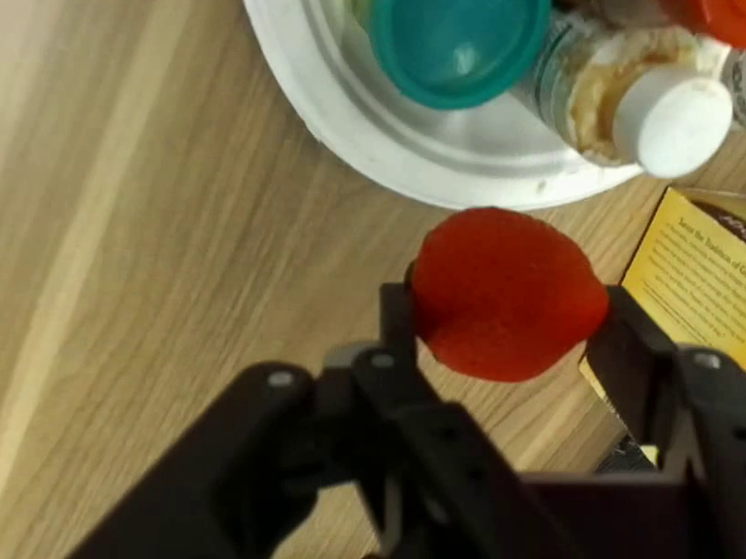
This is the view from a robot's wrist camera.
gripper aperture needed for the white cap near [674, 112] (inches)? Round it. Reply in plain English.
The true width of the white cap near [674, 112] is 1 inch.
